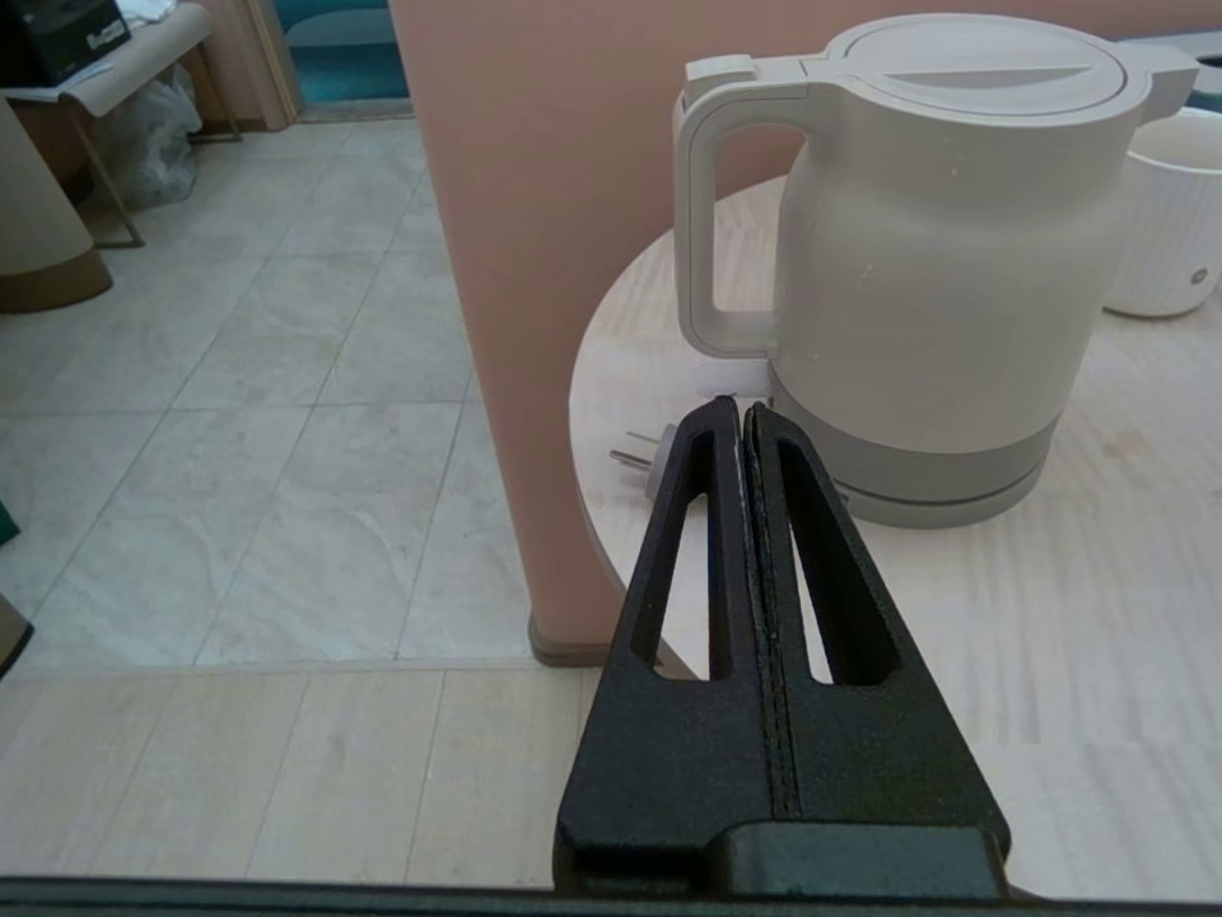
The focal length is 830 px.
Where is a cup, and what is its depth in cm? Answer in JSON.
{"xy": [1200, 218], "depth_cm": 47.1}
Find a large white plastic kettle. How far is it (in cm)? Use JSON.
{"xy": [968, 116], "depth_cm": 28.3}
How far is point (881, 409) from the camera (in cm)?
35.5
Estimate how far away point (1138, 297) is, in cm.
51.0
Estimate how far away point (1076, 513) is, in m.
0.402
